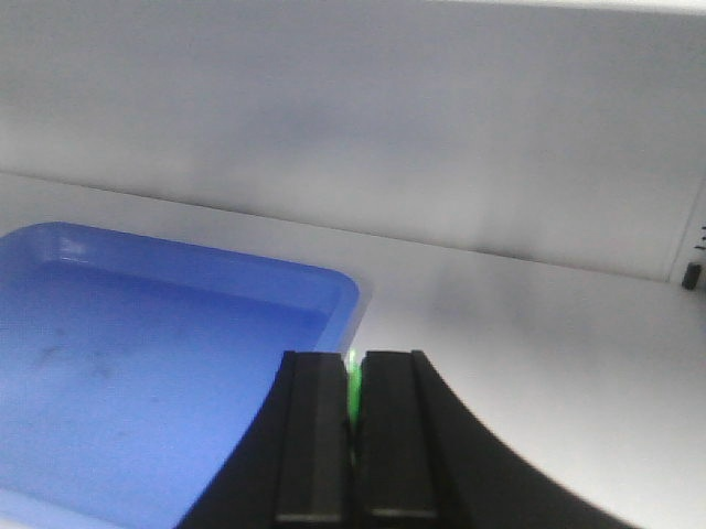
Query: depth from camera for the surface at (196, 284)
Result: 48.2 cm
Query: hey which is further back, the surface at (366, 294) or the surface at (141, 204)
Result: the surface at (141, 204)
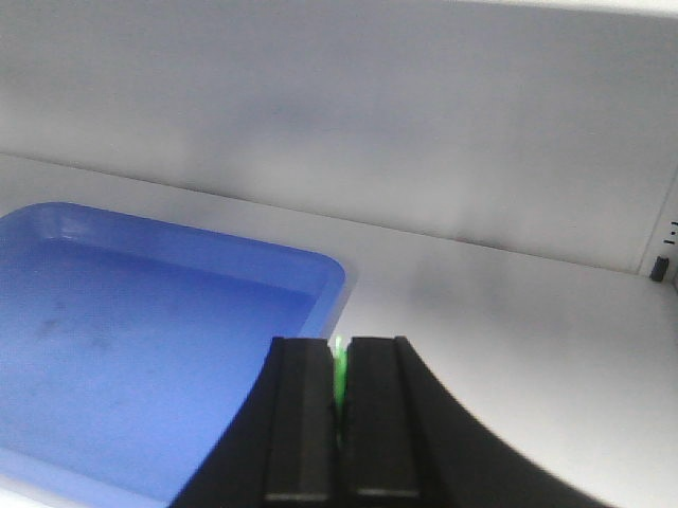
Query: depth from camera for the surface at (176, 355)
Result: 38.4 cm
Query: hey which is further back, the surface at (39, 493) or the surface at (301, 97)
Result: the surface at (301, 97)
